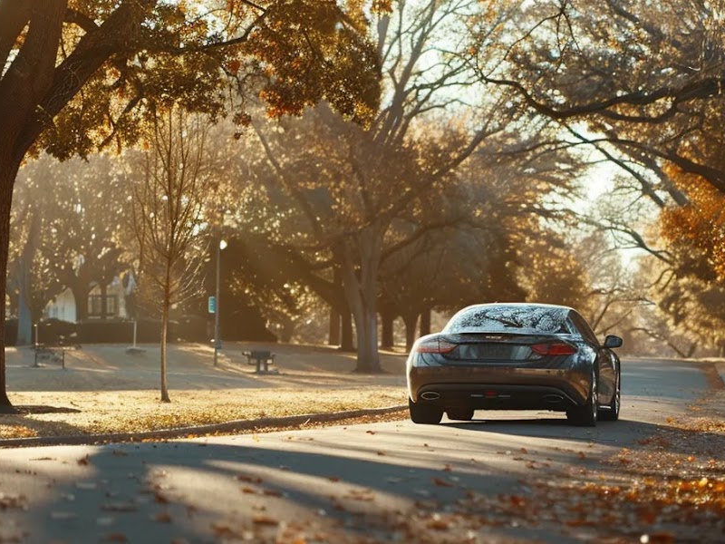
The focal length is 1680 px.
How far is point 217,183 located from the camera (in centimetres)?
3098

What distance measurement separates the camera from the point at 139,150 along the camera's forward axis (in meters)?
43.7

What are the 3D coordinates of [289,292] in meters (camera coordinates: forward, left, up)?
(74.08, 3.17, -0.89)

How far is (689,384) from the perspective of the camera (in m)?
40.7

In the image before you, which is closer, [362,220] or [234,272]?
[362,220]

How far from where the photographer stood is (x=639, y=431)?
60.7 feet

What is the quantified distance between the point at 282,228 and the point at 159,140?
3928 cm

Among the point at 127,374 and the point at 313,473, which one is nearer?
the point at 313,473

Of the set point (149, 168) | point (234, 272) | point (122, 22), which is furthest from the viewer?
point (234, 272)

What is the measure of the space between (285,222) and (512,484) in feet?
186

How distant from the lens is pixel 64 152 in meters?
26.1

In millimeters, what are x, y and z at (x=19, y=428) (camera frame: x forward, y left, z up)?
(18272, 3632, -1661)

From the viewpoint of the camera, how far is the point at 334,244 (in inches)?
2014

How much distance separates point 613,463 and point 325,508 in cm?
467

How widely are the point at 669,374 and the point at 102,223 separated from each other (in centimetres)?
2885

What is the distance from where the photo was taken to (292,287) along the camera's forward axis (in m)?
74.4

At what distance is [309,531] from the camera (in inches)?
322

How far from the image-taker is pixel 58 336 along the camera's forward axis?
69829 millimetres

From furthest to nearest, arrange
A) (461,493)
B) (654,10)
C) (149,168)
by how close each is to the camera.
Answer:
(654,10), (149,168), (461,493)

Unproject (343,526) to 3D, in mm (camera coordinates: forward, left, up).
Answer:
(8475, 97, -1273)

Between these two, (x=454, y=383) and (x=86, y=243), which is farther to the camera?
(x=86, y=243)

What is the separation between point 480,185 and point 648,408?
3036 cm

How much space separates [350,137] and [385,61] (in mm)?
2424
